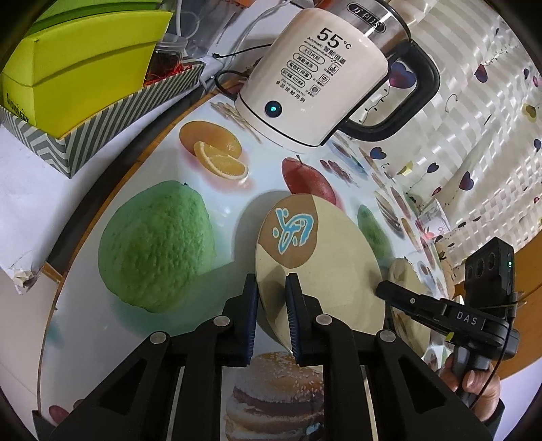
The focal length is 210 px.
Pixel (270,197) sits 19 cm from the camera.
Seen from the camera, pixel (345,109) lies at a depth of 22 cm.
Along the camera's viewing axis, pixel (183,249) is 12 cm out.
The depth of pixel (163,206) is 13 cm.
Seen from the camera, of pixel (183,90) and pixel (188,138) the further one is pixel (183,90).
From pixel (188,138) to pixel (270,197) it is 9 cm.
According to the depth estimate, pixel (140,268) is 10 cm from the camera.
